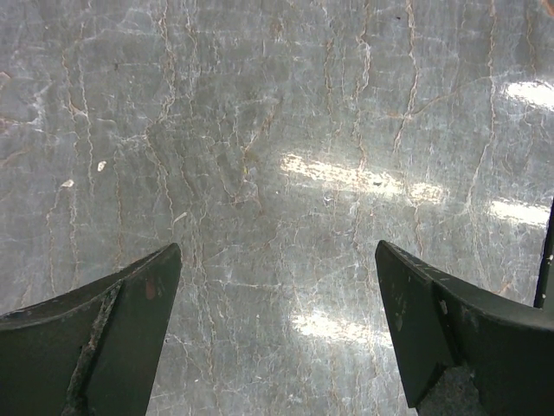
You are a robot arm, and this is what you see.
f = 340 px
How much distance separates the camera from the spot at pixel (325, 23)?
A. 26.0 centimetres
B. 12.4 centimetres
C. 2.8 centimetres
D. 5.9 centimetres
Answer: A
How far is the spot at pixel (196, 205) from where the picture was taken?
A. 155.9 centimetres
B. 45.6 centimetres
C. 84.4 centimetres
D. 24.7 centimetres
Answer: D
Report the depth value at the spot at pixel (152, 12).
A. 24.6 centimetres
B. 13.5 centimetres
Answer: A
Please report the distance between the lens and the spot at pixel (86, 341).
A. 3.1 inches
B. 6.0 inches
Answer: A
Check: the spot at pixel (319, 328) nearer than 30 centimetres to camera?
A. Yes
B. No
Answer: A
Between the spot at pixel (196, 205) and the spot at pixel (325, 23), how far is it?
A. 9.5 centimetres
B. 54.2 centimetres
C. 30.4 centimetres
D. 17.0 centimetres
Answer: D
